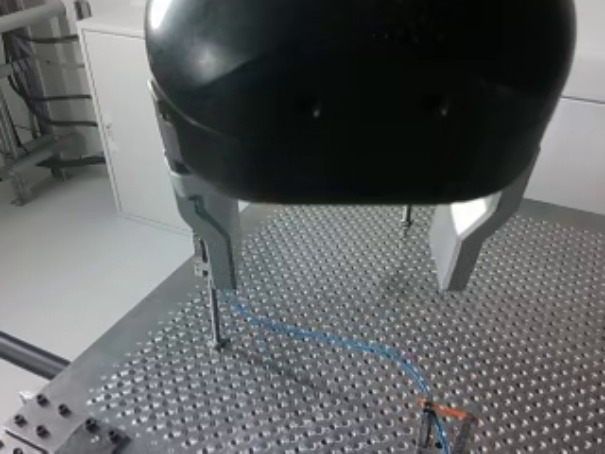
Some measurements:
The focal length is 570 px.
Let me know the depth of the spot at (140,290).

About 1.84 m.

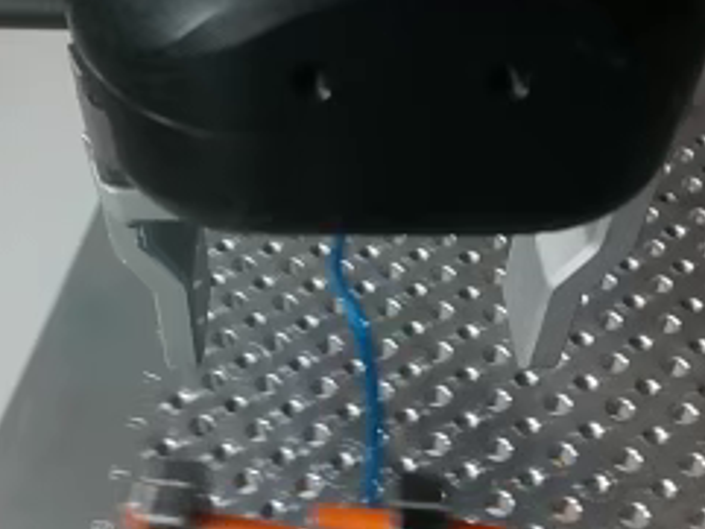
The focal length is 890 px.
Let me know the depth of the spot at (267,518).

About 0.28 m.

